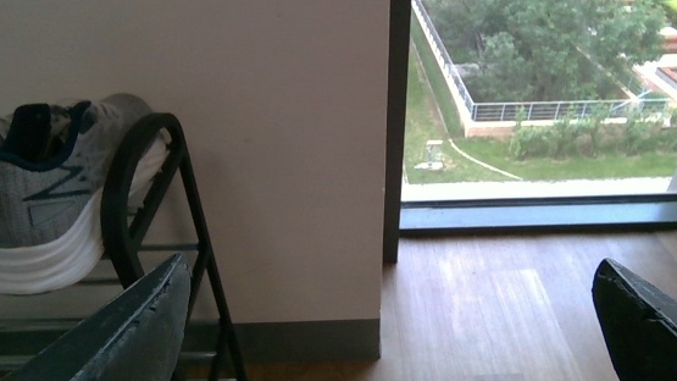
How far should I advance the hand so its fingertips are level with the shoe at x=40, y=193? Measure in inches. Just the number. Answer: 8.3
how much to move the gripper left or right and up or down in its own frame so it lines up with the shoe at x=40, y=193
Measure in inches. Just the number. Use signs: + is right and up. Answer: [-9.2, -4.8]
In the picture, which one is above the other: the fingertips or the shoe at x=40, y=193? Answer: the shoe at x=40, y=193
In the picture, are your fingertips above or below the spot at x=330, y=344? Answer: above
